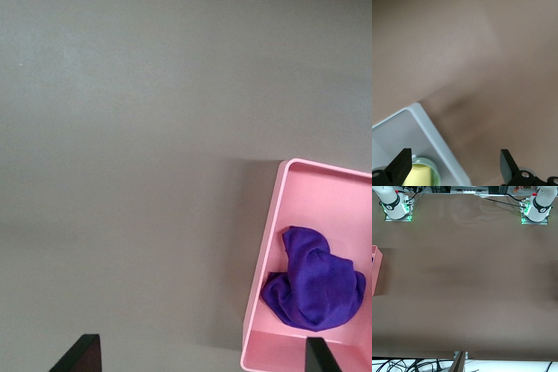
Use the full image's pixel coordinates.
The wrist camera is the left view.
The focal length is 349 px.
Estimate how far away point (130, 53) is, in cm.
50.3
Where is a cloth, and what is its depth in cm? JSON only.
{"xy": [312, 290], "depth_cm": 53.7}
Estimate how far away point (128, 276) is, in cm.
58.7
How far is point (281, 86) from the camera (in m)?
0.520
